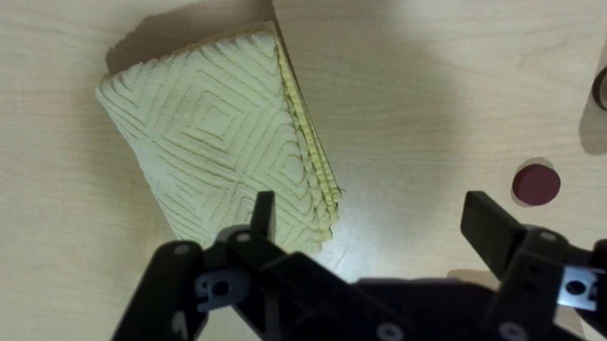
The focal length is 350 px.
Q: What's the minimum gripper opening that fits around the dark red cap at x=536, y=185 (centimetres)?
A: 4.2 centimetres or so.
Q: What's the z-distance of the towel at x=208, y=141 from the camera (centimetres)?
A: Its depth is about 28.7 centimetres.
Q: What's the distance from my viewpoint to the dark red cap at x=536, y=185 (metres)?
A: Roughly 0.337 metres from the viewpoint.
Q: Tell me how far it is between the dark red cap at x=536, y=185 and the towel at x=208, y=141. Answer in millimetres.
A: Looks like 310 millimetres.
